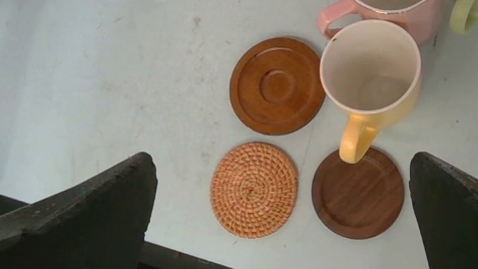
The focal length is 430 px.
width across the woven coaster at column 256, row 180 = 9.6 centimetres.
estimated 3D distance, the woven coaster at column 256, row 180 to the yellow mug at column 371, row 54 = 17.6 centimetres.
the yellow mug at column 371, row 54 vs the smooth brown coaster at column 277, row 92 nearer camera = The yellow mug.
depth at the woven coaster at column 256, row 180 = 45.5 centimetres.
